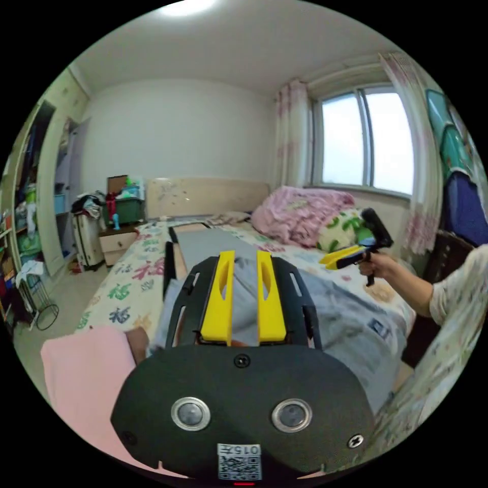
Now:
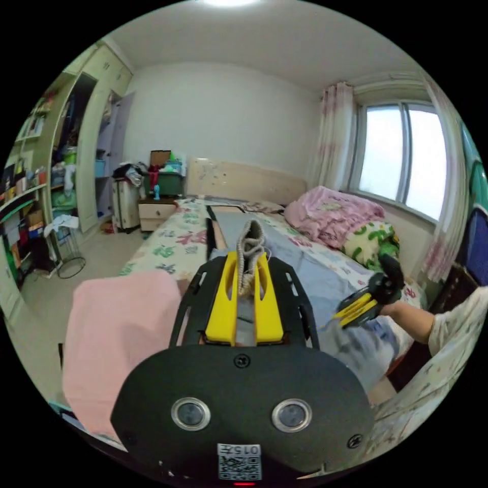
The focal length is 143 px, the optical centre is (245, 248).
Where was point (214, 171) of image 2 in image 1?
[173, 189]
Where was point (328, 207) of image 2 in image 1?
[294, 205]
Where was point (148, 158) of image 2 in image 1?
[105, 186]
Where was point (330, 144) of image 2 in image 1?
[288, 143]
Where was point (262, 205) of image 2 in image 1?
[227, 216]
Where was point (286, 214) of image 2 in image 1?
[253, 221]
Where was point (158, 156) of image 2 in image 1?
[115, 183]
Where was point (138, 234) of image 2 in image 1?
[104, 269]
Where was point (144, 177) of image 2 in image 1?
[102, 207]
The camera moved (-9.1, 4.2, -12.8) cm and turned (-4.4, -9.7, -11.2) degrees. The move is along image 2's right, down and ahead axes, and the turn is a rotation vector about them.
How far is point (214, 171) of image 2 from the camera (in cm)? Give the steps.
Match in image 1: (173, 189)
Lens distortion: too large to triangulate
Depth ≈ 276.5 cm
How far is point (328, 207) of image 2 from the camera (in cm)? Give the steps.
Match in image 1: (294, 205)
Lens distortion: too large to triangulate
Depth ≈ 171.6 cm
